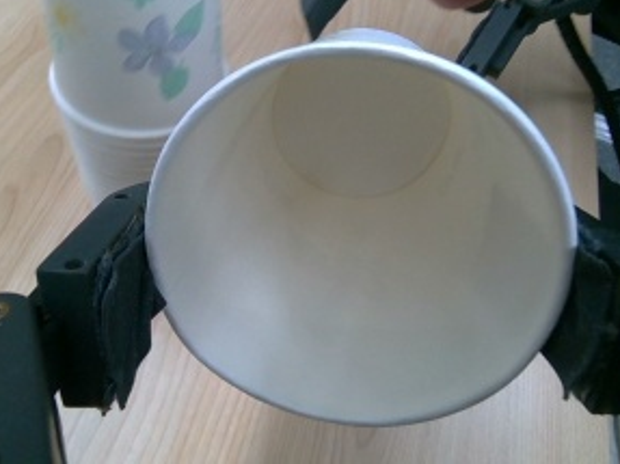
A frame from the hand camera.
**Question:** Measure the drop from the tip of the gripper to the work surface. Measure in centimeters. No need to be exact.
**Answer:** ~15cm

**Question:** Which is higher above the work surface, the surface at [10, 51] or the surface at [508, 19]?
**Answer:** the surface at [508, 19]

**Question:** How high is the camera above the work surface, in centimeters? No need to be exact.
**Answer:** ~24cm

